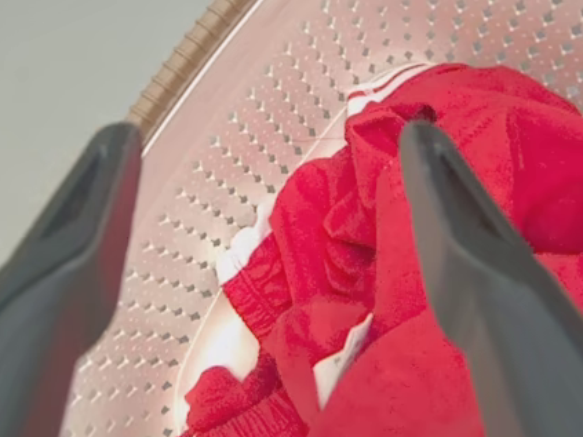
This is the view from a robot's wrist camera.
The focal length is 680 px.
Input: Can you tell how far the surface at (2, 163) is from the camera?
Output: About 41.5 centimeters.
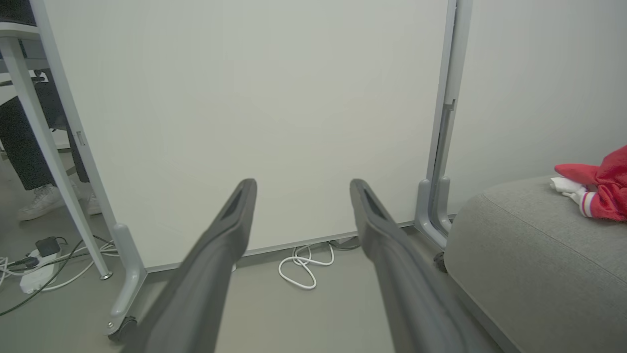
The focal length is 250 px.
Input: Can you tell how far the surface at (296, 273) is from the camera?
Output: About 80.8 centimeters.
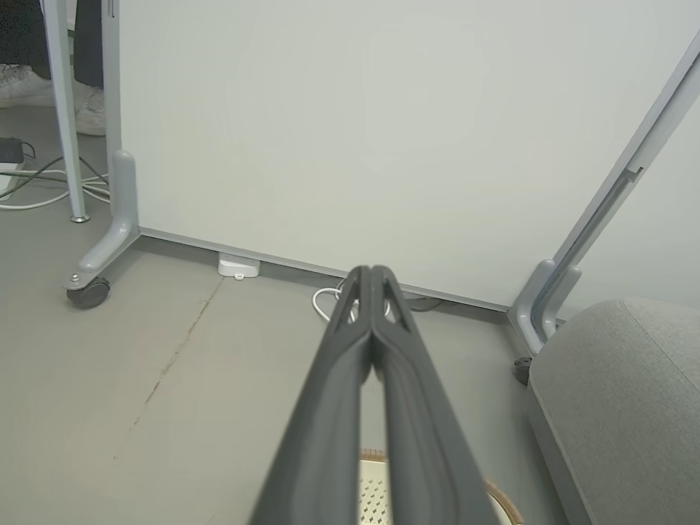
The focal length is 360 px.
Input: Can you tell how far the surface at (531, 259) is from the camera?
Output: About 82.3 centimeters.
